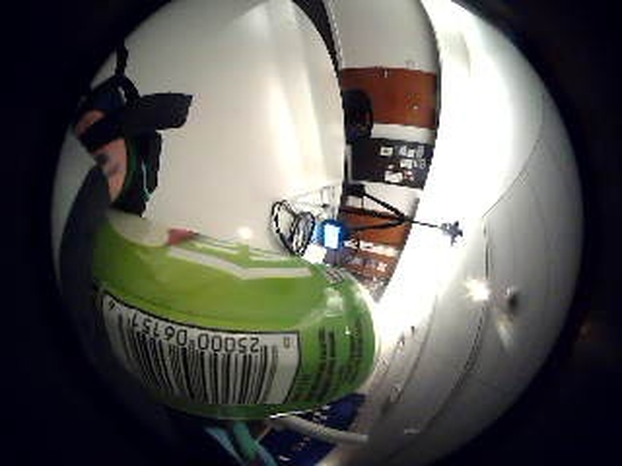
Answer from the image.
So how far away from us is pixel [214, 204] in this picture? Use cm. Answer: 20.9 cm.
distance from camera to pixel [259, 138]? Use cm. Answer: 26.4 cm.
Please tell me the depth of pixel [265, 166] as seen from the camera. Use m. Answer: 0.297 m.
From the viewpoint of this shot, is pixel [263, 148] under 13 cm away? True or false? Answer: False.
